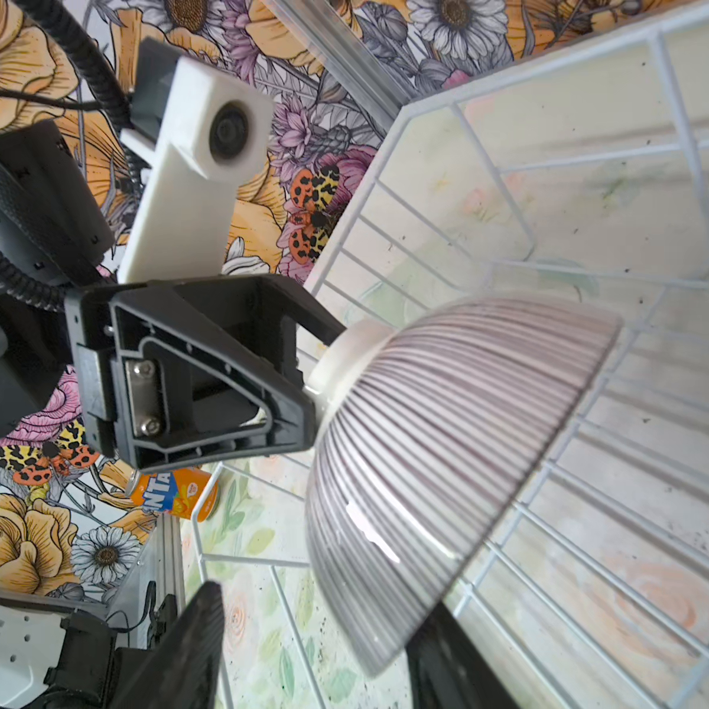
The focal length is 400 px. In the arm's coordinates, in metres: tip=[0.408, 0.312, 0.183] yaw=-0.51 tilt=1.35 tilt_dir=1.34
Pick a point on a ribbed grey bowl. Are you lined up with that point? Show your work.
Ribbed grey bowl: pixel (455, 409)
Where the gripper would land if lowered straight down: (610, 673)
Gap right in the image ≈ 0.051 m, ignoring height (the point only appears left of the landing spot because of the viewpoint)
Gap up in the image ≈ 0.021 m
Image right, in the arm's axes = (cos(yaw), sin(yaw)) = (cos(-0.51), sin(-0.51)) = (0.873, -0.488)
Image up, in the arm's axes = (-sin(yaw), cos(yaw)) = (0.488, 0.873)
Move = gap right × image right + gap up × image up = 0.051 × (0.873, -0.488) + 0.021 × (0.488, 0.873) = (0.055, -0.007) m
Target = tip + move = (0.408, 0.312) + (0.055, -0.007) = (0.463, 0.305) m
Distance to move = √(0.055² + (-0.007)²) = 0.055 m
Lined up (within 0.02 m)? 0.055 ≥ 0.02, so no
